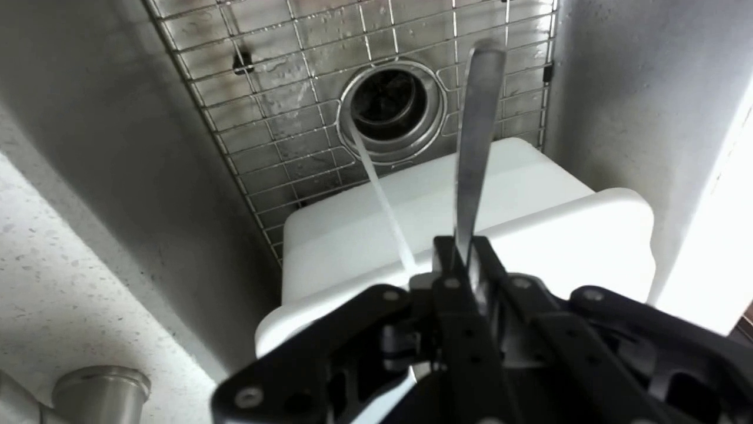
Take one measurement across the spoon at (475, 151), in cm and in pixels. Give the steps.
Real size ≈ 1.1 cm
Endpoints: (458, 149), (488, 154)
Apparent size = √((488 - 458)² + (154 - 149)²) = 30 px
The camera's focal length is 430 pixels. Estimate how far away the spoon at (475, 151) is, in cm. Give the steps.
Depth = focal length · real size / apparent size = 430 · 1.1 / 30 = 15.8 cm
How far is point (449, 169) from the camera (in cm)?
46.6
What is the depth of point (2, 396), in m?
0.192
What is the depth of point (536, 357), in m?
0.097
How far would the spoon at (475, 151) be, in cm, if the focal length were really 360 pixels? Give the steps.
Depth = focal length · real size / apparent size = 360 · 1.1 / 30 = 13.2 cm
